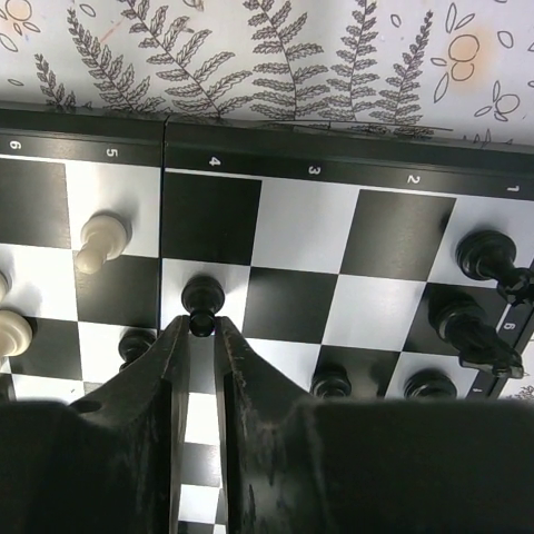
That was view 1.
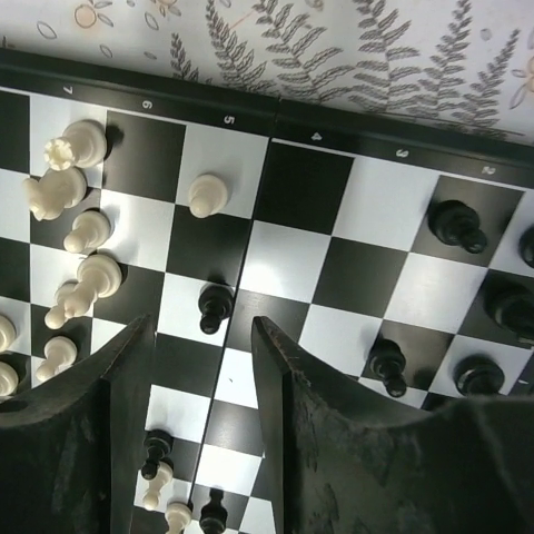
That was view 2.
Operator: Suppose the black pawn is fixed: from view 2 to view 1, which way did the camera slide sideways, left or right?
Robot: right
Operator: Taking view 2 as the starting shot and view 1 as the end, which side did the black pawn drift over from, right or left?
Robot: right
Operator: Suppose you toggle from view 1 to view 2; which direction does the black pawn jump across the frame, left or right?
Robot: right
